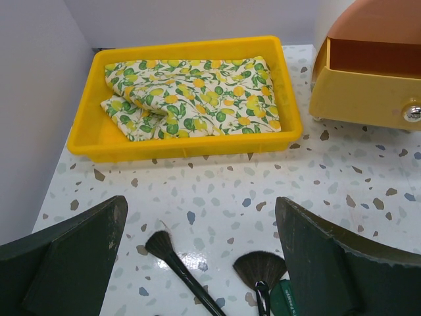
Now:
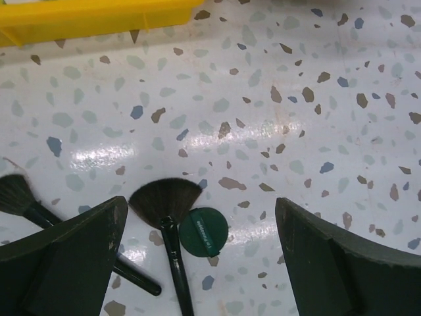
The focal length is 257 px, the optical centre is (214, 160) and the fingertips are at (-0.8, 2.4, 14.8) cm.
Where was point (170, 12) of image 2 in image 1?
[274, 144]
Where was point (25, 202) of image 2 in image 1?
[168, 250]
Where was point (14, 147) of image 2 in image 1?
[167, 215]
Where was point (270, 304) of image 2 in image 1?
out of view
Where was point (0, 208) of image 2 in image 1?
[152, 252]
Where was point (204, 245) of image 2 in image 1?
[290, 313]
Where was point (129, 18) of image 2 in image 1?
[249, 145]
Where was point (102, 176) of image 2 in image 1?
[217, 243]
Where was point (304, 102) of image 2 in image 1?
[375, 209]
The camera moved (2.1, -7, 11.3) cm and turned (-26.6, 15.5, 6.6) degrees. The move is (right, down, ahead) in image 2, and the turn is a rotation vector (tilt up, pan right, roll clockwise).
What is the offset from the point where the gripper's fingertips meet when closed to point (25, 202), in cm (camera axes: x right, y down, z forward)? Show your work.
In image 1: (168, 250)
Lens distortion: small
Corrected for the turn = (168, 250) rotated by (26.6, -15.5, -6.6) degrees = (99, 138)
Shift in x = 99 - 25 = 74 px
Pixels from centre = 99 - 214 = -115 px
Depth = (focal length * move right - pixels from centre * move ahead) / shift = (257 * 2.1 - (-115) * 11.3) / 74 = (539.7 - (-1299.5)) / 74 = 1839.2 / 74 = 24.9 cm
Right of the camera ~ -18.5 cm
Down from the camera ~ 4.2 cm
Offset = (right, down, depth) - fingertips = (-18.5, 4.2, 24.9) - (-0.8, 2.4, 14.8) = (-17.7, 1.8, 10.1) cm
Between the fingers? no
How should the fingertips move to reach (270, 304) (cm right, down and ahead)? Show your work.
In image 1: out of view, so can't triangulate
Depth by eye ~ 28.0 cm
Right of the camera ~ 6.2 cm
Down from the camera ~ 15.9 cm
Offset = (right, down, depth) - fingertips = (6.2, 15.9, 28.0) - (-0.8, 2.4, 14.8) = (7.0, 13.5, 13.2) cm
Between the fingers? no
